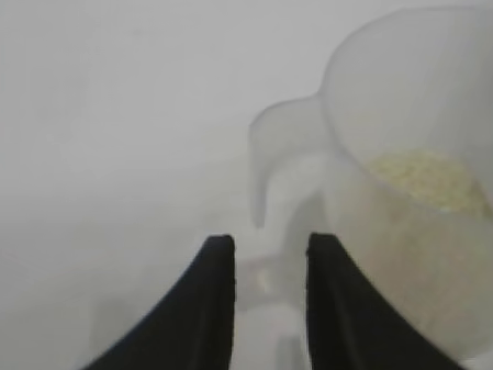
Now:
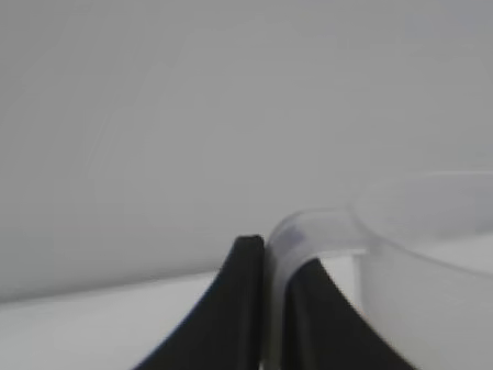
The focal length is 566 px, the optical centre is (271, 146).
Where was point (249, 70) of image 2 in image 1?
out of view
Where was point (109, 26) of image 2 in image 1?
out of view
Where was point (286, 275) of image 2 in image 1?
on the gripper
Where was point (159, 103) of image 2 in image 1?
out of view
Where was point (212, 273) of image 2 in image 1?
out of view
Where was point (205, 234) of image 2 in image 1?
out of view
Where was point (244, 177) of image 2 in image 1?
out of view
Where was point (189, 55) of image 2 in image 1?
out of view
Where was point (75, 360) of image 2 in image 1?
out of view
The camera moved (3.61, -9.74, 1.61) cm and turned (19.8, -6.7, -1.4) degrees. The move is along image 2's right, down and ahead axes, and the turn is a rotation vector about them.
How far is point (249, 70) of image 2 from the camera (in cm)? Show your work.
Match in image 1: out of view, so can't triangulate
Depth by eye ≈ 34.5 cm
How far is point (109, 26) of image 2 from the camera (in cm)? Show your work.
Match in image 1: out of view, so can't triangulate
Depth by eye ≈ 31.9 cm
